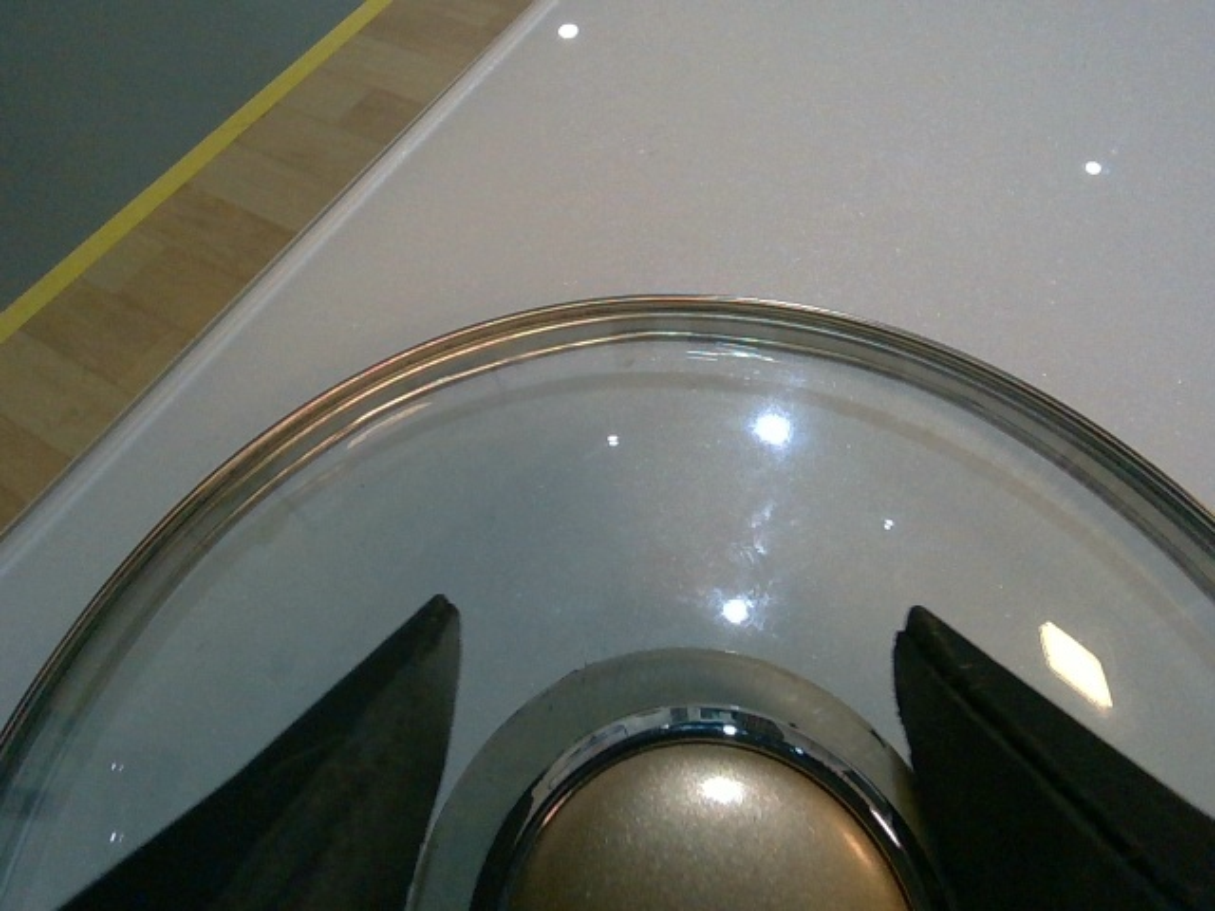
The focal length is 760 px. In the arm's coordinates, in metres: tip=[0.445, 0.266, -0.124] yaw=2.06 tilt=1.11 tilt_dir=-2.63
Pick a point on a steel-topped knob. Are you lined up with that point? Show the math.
Steel-topped knob: at (703, 836)
Spot straight below the gripper: (658, 719)
Gap right in the image ≈ 0.001 m
Gap up in the image ≈ -0.029 m
Image right, in the arm's axes = (cos(yaw), sin(yaw)) = (cos(2.06), sin(2.06)) = (-0.470, 0.883)
Image up, in the arm's axes = (-sin(yaw), cos(yaw)) = (-0.883, -0.470)
Move = gap right × image right + gap up × image up = 0.001 × (-0.470, 0.883) + (-0.029) × (-0.883, -0.470) = (0.025, 0.015) m
New position = tip + move = (0.445, 0.266) + (0.025, 0.015) = (0.470, 0.281) m
Distance to move = √(0.025² + 0.015²) = 0.029 m
Lined up (within 0.02 m)? 0.029 ≥ 0.02, so no
